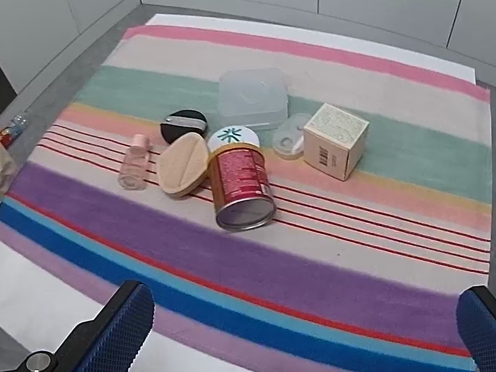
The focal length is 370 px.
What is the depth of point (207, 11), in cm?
139.2
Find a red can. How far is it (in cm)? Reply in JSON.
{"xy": [243, 199], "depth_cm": 30.0}
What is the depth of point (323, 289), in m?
0.309
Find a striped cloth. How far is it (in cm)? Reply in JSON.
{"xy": [338, 298], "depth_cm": 30.5}
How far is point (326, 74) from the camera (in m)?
0.466
